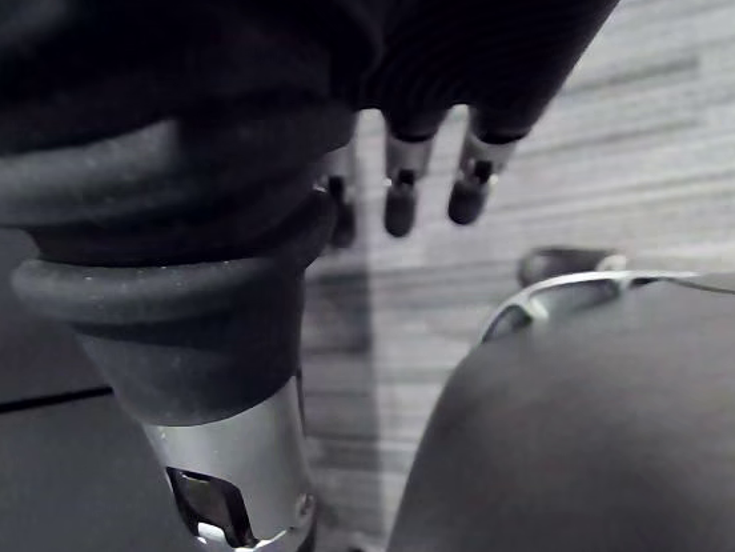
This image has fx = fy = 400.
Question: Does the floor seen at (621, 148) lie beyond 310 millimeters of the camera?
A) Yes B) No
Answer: A)

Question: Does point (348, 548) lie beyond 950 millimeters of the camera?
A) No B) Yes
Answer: A)

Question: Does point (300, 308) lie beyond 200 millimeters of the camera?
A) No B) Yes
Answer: A)

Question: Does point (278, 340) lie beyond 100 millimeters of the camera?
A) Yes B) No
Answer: B)

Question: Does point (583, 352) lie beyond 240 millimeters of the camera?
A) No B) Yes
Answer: A)

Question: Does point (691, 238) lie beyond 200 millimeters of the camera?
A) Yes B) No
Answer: A)

